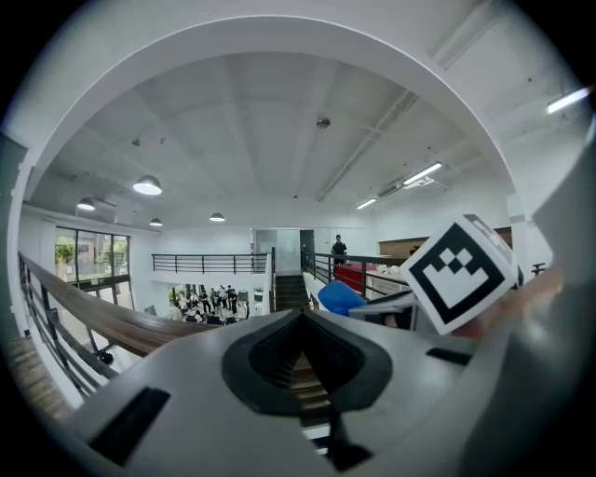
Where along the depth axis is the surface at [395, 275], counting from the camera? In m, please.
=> It's roughly 1.72 metres from the lens.
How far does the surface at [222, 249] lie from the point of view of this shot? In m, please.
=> Somewhere near 5.95 metres.
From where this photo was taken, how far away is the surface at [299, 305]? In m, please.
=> Depth: 4.79 metres.
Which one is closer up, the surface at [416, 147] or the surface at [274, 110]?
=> Should be the surface at [274, 110].
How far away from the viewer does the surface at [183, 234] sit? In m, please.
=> I'd say 5.56 metres.
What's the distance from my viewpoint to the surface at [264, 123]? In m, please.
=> The surface at [264, 123] sits about 2.36 metres away.
